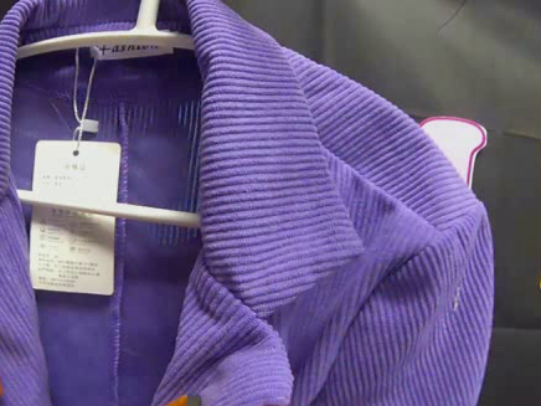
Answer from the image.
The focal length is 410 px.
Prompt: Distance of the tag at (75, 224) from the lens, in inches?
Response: 7.7in.

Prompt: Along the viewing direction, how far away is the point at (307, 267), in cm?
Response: Its depth is about 15.9cm.

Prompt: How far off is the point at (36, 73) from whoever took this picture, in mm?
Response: 186mm from the camera.

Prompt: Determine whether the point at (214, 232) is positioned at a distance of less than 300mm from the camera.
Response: Yes

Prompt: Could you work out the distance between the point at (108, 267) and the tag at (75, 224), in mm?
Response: My estimate is 33mm.

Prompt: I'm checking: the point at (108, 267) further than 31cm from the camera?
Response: No

